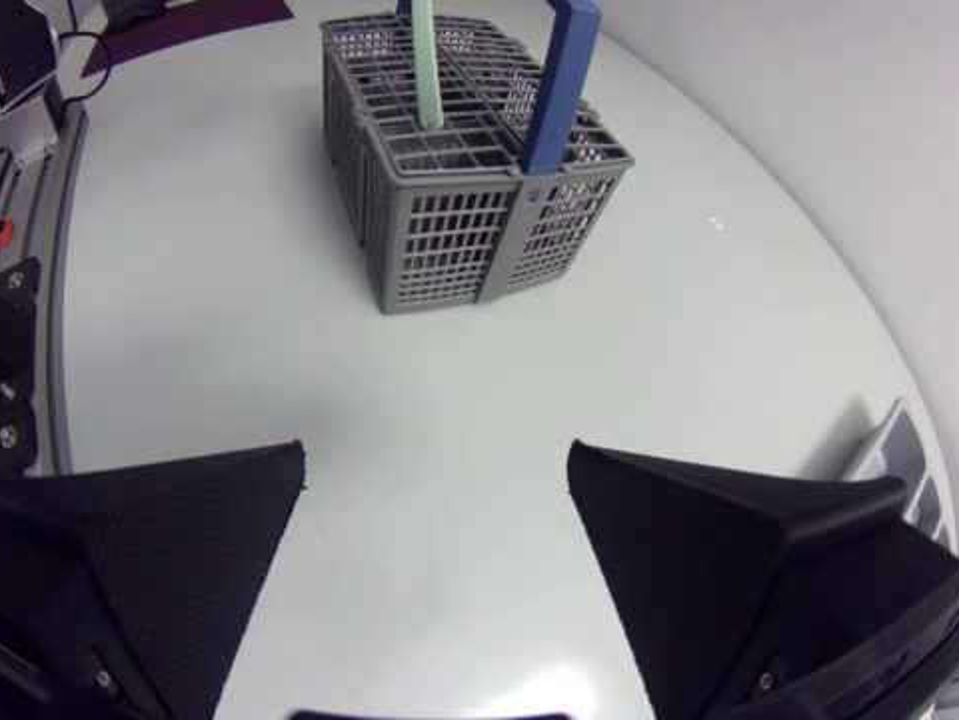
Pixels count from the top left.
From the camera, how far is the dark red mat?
~540 mm
